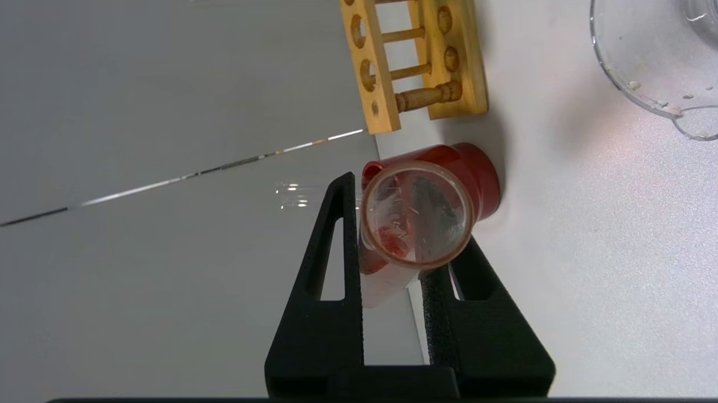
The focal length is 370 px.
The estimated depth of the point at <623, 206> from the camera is 216 millimeters.
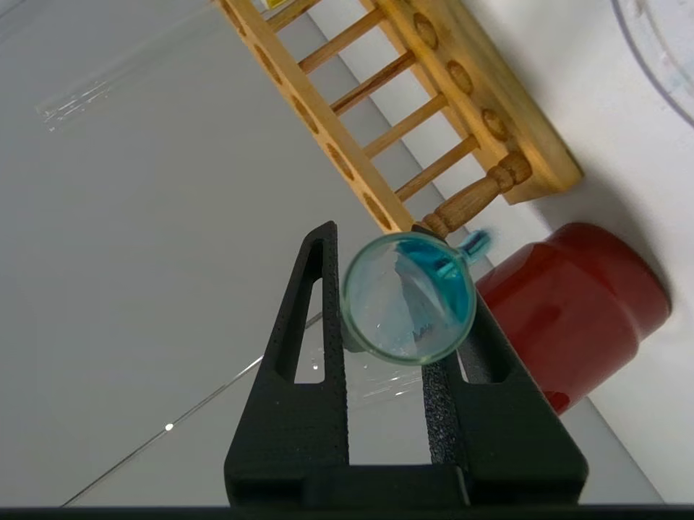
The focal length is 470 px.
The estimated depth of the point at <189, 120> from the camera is 422 millimeters.
